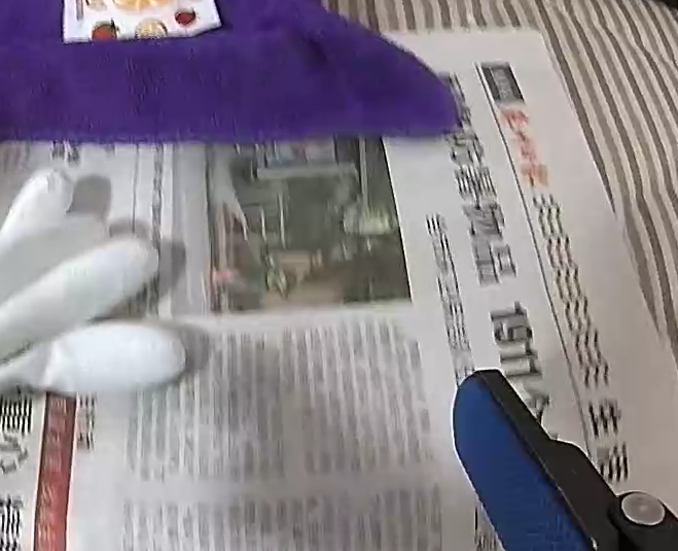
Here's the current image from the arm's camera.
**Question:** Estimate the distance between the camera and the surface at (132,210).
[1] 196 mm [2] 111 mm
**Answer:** 1

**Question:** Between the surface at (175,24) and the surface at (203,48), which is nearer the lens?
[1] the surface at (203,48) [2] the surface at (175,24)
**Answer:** 1

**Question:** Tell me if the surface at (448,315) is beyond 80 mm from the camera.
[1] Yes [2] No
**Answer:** 1

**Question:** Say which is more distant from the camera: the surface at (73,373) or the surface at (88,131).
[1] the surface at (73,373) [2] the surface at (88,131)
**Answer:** 2

